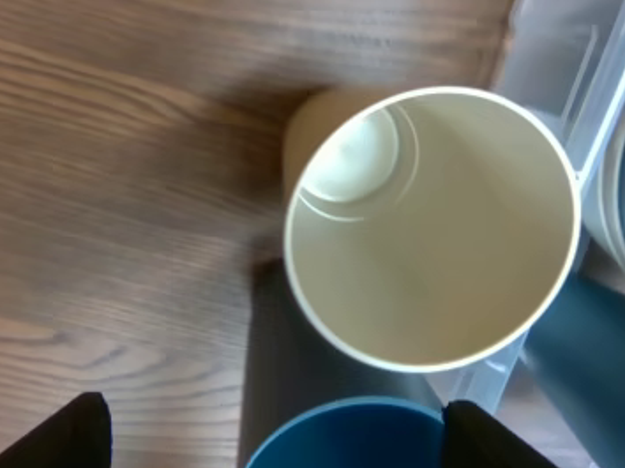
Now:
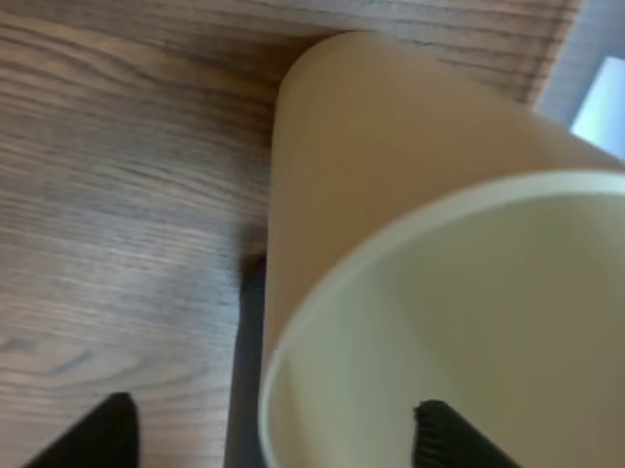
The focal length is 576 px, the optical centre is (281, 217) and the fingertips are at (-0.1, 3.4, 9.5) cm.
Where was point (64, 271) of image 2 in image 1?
[111, 271]
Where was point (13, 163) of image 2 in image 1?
[83, 180]
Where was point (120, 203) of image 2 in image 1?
[161, 215]
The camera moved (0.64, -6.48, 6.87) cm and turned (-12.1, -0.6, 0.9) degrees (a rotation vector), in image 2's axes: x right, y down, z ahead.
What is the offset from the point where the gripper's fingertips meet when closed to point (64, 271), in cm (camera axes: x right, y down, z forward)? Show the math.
Same point in image 1: (111, 271)
Lens distortion: small
Without the rotation = (111, 271) rotated by (12.1, 0.6, -0.9) degrees = (117, 152)
Disparity in y = 152 - 271 = -119 px
Pixels from centre = 152 - 217 = -65 px
Depth = (focal length · move down - pixels from centre · move ahead) / disparity = (576 · (-6.48) - (-65) · 6.87) / (-119) = (-3732.48 - (-446.55)) / (-119) = -3285.93 / (-119) = 27.6 cm
Right of the camera = (x - centre x) · depth / focal length = (64 - 281) · 27.6 / 576 = -10.4 cm
Down from the camera = (y - centre y) · depth / focal length = (271 - 217) · 27.6 / 576 = 2.6 cm
From the fingertips = (right, down, depth) - fingertips = (-10.4, 2.6, 27.6) - (-0.1, 3.4, 9.5) = (-10.3, -0.8, 18.1) cm
Between the fingers? no
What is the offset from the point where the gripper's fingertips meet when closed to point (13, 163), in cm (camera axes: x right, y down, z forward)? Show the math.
Same point in image 1: (83, 180)
Lens distortion: small
Without the rotation = (83, 180) rotated by (12.1, 0.6, -0.9) degrees = (81, 58)
Disparity in y = 58 - 163 = -105 px
Pixels from centre = 58 - 217 = -159 px
Depth = (focal length · move down - pixels from centre · move ahead) / disparity = (576 · (-6.48) - (-159) · 6.87) / (-105) = (-3732.48 - (-1092.33)) / (-105) = -2640.15 / (-105) = 25.1 cm
Right of the camera = (x - centre x) · depth / focal length = (13 - 281) · 25.1 / 576 = -11.7 cm
Down from the camera = (y - centre y) · depth / focal length = (163 - 217) · 25.1 / 576 = -2.4 cm
From the fingertips = (right, down, depth) - fingertips = (-11.7, -2.4, 25.1) - (-0.1, 3.4, 9.5) = (-11.6, -5.8, 15.6) cm
Between the fingers? no
